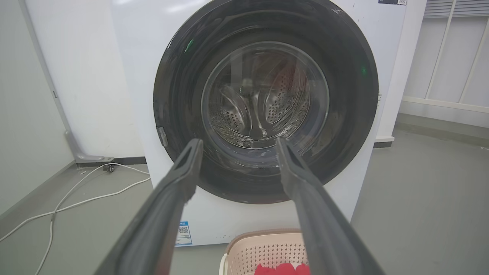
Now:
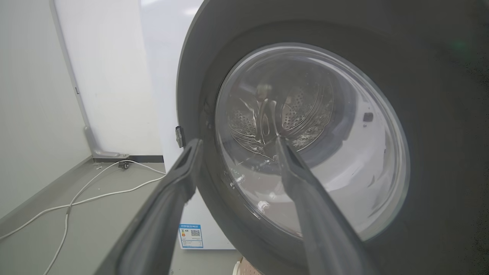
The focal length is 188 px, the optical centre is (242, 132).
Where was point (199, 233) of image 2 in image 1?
[187, 230]
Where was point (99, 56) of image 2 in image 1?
[76, 58]
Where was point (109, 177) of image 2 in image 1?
[94, 182]
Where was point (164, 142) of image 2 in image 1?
[146, 143]
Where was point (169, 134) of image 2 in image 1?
[151, 135]
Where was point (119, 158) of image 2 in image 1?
[104, 162]
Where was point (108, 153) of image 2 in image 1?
[92, 157]
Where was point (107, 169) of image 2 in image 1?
[92, 173]
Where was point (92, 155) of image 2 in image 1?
[75, 160]
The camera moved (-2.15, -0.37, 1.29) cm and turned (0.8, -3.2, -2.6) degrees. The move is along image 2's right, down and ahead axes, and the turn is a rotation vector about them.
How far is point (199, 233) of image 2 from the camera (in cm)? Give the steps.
Same point in image 1: (187, 230)
Lens distortion: small
Without the rotation = (187, 230) rotated by (-0.8, 3.2, 2.6) degrees = (193, 229)
Disparity in x = 193 - 199 = -6 px, too small to triangulate
Depth by eye ≈ 58.1 cm
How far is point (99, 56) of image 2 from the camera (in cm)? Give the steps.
Same point in image 1: (76, 58)
Lens distortion: too large to triangulate
Depth by eye ≈ 90.4 cm
